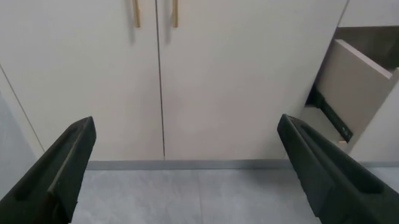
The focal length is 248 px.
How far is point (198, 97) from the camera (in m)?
0.70
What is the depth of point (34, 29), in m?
0.56
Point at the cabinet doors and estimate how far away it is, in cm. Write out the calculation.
Position in the image: (216, 72)
Edges: (161, 78), (314, 78)
Size in the image = 314 - 161 = 153 px
Real size ~ 41.0 cm
Depth = focal length * real size / size in the image = 248 * 41.0 / 153 = 66.5 cm
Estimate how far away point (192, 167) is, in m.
1.00
